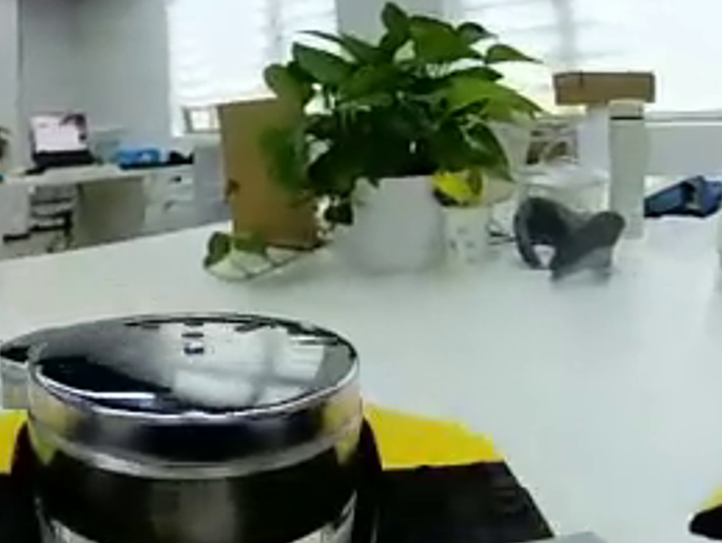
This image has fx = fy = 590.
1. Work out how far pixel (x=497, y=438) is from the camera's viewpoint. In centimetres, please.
38.4 centimetres.
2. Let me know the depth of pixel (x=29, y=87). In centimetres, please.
The depth is 435.9 centimetres.
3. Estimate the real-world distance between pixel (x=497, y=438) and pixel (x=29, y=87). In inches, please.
That's roughly 206.3 inches.
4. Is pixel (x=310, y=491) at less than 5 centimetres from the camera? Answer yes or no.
no
